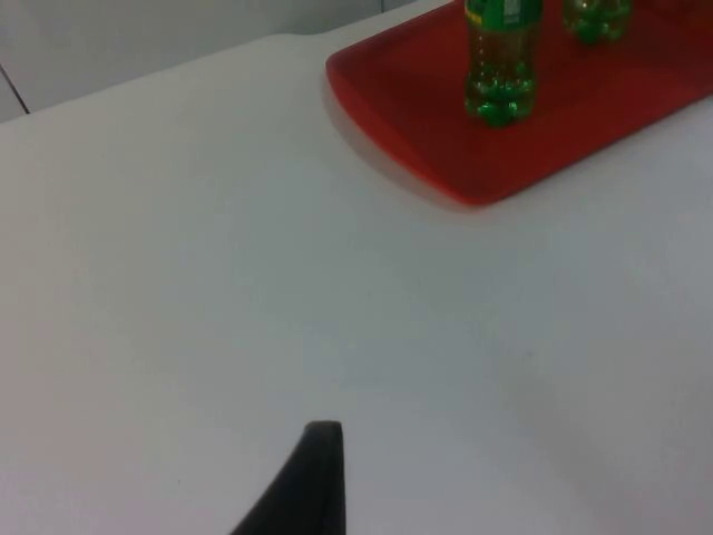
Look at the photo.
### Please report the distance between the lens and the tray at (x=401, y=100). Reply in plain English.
The distance from the camera to the tray at (x=401, y=100) is 64.0 centimetres.

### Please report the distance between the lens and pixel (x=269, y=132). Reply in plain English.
The distance from the camera to pixel (x=269, y=132) is 64.0 centimetres.

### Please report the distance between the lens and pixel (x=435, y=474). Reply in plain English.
The distance from the camera to pixel (x=435, y=474) is 41.1 centimetres.

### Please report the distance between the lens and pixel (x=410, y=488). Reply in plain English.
The distance from the camera to pixel (x=410, y=488) is 40.8 centimetres.

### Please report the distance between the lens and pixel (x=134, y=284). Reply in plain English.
The distance from the camera to pixel (x=134, y=284) is 53.6 centimetres.

